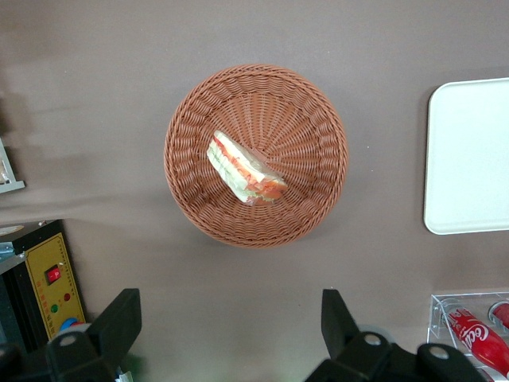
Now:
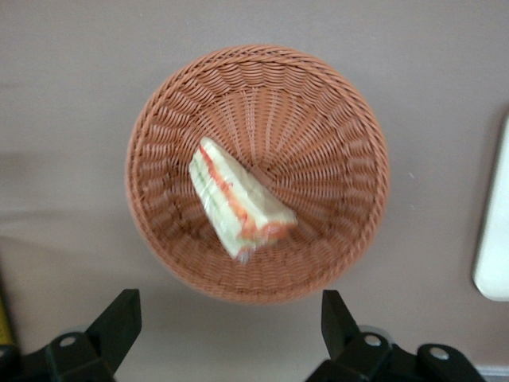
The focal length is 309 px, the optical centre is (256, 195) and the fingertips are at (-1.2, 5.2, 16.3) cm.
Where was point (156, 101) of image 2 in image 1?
[183, 107]
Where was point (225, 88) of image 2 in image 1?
[228, 95]
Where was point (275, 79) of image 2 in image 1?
[262, 86]
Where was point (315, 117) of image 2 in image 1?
[293, 110]
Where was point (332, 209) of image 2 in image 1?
[312, 176]
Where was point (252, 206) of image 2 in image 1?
[253, 169]
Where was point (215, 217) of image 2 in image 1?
[229, 180]
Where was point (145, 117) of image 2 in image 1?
[176, 118]
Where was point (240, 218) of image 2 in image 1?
[246, 177]
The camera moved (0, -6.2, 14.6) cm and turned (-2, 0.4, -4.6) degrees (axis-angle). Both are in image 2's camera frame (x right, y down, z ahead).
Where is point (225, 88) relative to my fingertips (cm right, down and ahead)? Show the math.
Same point in image 1: (228, 95)
Lens distortion: small
Without the rotation = (228, 95) rotated by (2, -0.4, 4.6) degrees = (234, 81)
Parallax in x = 234 - 225 = 9 px, too small to triangulate
Depth by eye ≈ 35.6 cm
Right of the camera = (x - centre x) * depth / focal length = (225 - 256) * 35.6 / 309 = -3.6 cm
Down from the camera = (y - centre y) * depth / focal length = (88 - 195) * 35.6 / 309 = -12.3 cm
From the fingertips = (right, down, depth) - fingertips = (-3.6, -12.3, 35.6) - (-1.2, 5.2, 16.3) = (-2.4, -17.5, 19.3) cm
Between the fingers? no
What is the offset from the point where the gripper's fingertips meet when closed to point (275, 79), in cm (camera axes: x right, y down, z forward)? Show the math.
Same point in image 1: (262, 86)
Lens distortion: small
Without the rotation = (262, 86) rotated by (2, -0.4, 4.6) degrees = (269, 75)
Parallax in x = 269 - 275 = -6 px, too small to triangulate
Depth by eye ≈ 34.0 cm
Right of the camera = (x - centre x) * depth / focal length = (275 - 256) * 34.0 / 309 = 2.1 cm
Down from the camera = (y - centre y) * depth / focal length = (79 - 195) * 34.0 / 309 = -12.8 cm
From the fingertips = (right, down, depth) - fingertips = (2.1, -12.8, 34.0) - (-1.2, 5.2, 16.3) = (3.3, -18.0, 17.7) cm
Between the fingers? no
